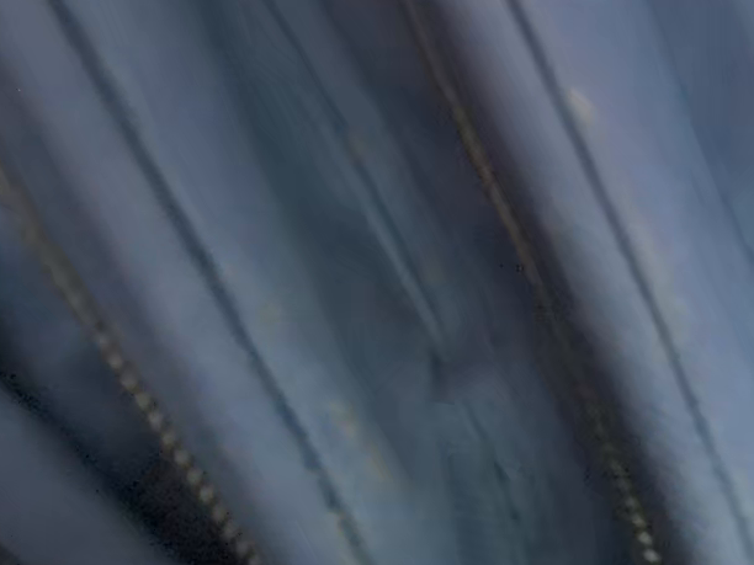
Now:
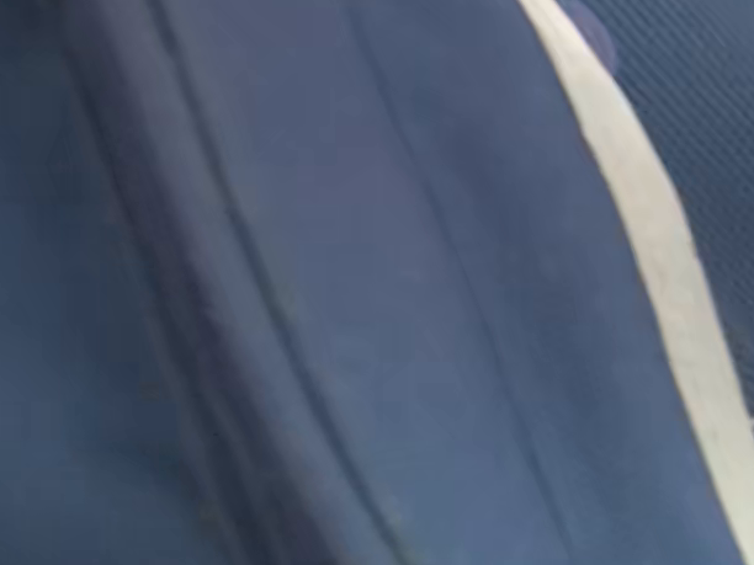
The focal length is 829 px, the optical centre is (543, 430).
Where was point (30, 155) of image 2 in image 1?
[752, 147]
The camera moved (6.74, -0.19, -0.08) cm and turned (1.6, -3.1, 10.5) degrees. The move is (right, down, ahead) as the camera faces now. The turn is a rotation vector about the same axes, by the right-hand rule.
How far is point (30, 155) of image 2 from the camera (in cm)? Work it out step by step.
Match in image 1: (752, 147)
Lens distortion: small, but non-square pixels can throw off triangulation
Depth by eye ≈ 7.8 cm
